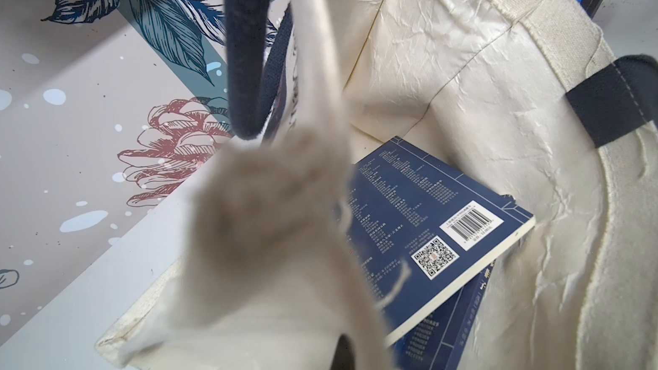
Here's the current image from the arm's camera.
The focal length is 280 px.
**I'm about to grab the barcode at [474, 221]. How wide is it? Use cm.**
approx. 3.0 centimeters

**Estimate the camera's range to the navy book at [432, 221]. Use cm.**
approx. 20.7 centimeters

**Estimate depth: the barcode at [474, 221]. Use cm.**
approx. 19.2 centimeters

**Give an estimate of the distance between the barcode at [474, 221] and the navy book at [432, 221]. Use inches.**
approx. 1.1 inches

